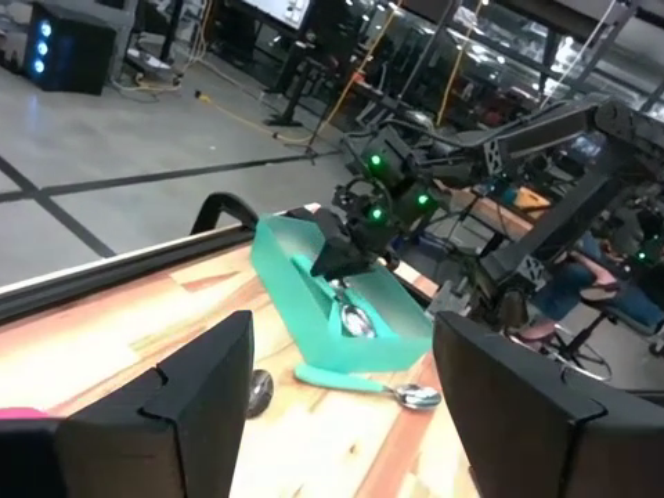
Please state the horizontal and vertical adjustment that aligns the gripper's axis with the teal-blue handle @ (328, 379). Right: 17 millimetres; down: 248 millimetres.
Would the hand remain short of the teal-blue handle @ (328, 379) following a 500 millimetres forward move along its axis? Nope.
